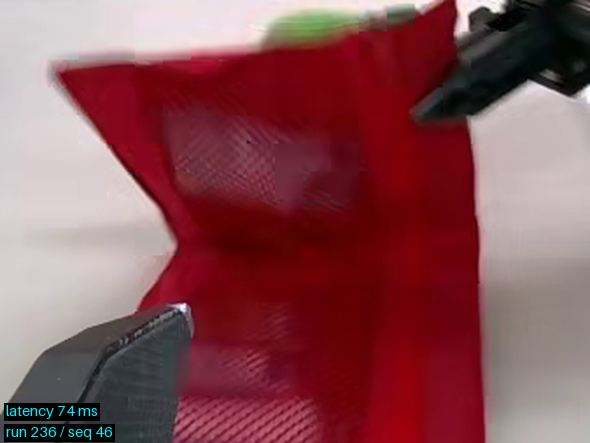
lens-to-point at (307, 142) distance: 0.320m.
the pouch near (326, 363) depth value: 0.314m.
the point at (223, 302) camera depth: 0.350m.
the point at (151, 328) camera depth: 0.090m.
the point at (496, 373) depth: 0.316m.
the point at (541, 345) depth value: 0.327m.
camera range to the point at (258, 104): 0.310m.
